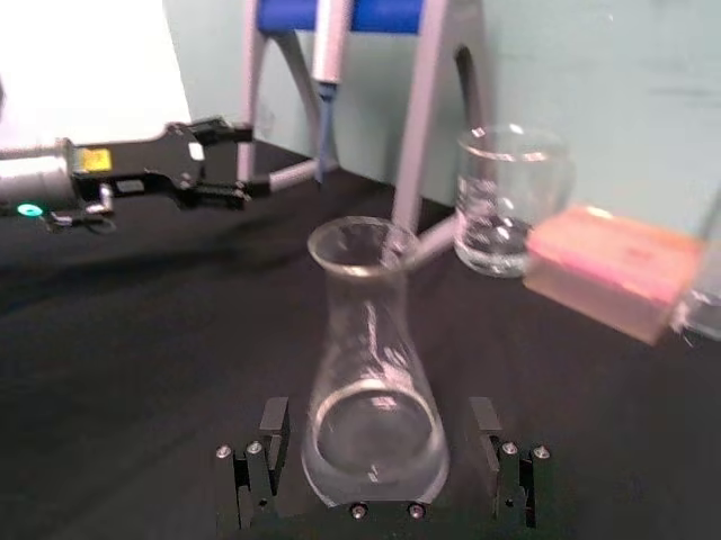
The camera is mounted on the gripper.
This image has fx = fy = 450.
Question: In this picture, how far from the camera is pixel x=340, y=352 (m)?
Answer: It's 0.187 metres away.

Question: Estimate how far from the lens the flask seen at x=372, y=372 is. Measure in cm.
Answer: Maybe 18.8 centimetres.

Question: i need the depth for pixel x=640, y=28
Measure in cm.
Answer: Looks like 34.0 centimetres.

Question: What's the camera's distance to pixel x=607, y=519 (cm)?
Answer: About 22.7 centimetres.

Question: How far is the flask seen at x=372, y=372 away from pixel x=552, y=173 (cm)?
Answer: 27.2 centimetres or so.

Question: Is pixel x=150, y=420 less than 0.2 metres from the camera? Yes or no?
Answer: No

